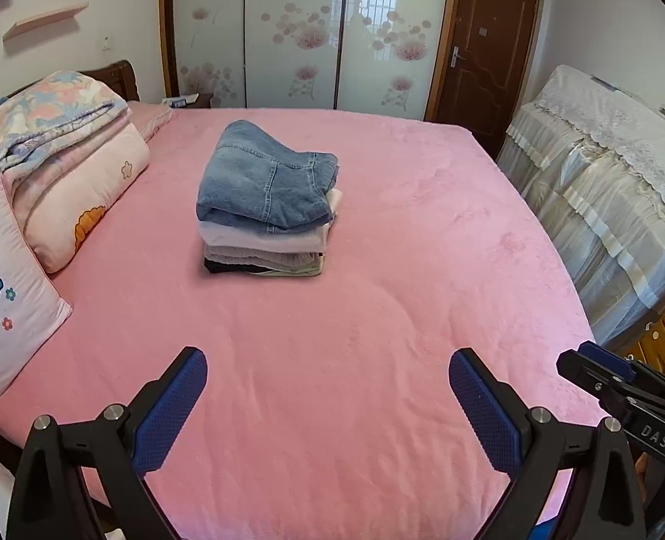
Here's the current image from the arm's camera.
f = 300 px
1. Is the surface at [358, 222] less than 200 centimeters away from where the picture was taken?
yes
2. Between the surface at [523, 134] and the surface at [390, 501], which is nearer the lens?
surface at [390, 501]
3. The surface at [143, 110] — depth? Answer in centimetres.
121.7
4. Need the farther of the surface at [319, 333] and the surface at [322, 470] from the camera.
surface at [319, 333]
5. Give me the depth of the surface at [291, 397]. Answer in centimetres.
47.8
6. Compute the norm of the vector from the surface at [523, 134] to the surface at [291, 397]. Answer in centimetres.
197.7
